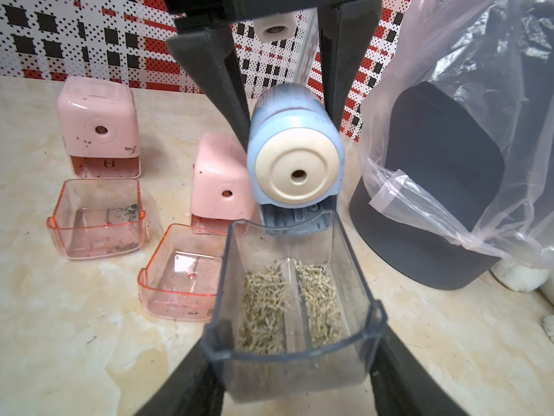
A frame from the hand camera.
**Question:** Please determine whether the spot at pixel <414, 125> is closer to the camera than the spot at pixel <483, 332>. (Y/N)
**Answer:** Y

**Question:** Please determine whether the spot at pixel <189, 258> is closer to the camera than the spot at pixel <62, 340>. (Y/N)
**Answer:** N

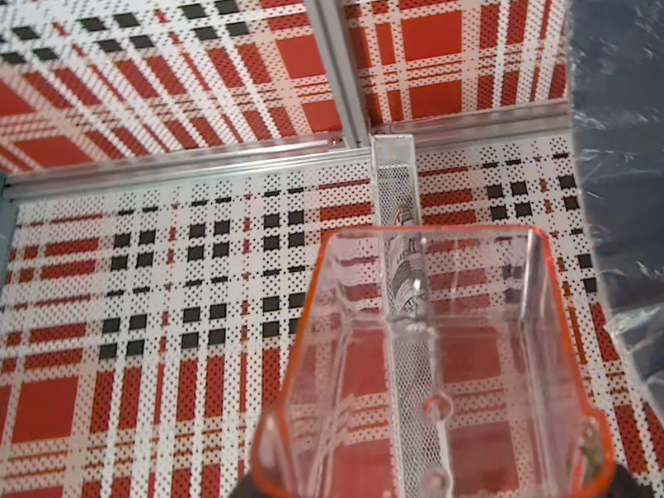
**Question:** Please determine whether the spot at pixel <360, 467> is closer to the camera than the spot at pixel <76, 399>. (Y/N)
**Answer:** Y

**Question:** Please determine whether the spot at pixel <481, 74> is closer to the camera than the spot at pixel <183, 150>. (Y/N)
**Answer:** Y

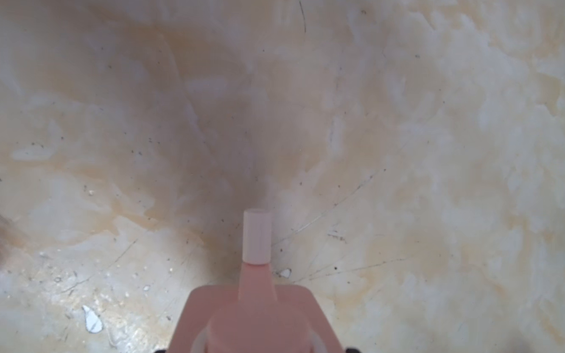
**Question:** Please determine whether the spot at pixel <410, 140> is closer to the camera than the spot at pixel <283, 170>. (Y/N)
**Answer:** N

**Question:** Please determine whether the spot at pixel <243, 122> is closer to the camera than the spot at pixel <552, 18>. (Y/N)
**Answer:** Y

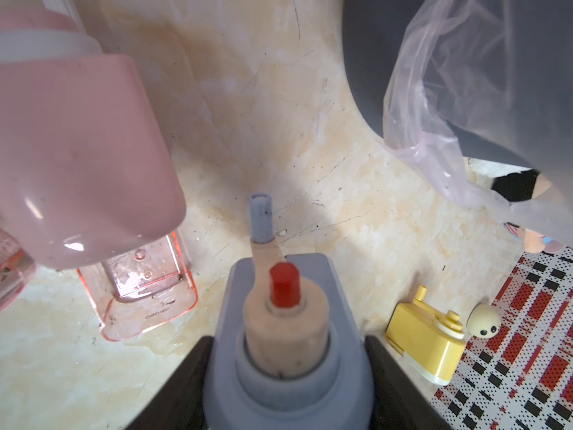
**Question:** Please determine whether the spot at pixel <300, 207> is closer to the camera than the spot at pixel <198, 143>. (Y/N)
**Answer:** N

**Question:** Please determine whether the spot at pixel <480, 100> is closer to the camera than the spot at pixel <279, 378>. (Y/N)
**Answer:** N

